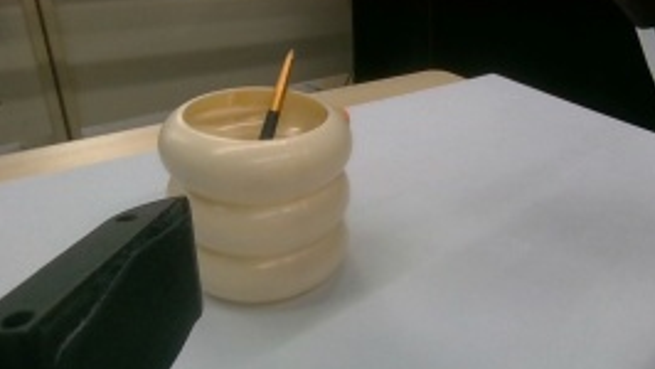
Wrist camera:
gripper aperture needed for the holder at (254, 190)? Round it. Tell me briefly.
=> It's about 8 cm across.
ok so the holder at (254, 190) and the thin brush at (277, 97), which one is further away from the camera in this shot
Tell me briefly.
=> The farther one is the thin brush.
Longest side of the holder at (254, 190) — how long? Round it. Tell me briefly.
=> It's about 13 cm long.
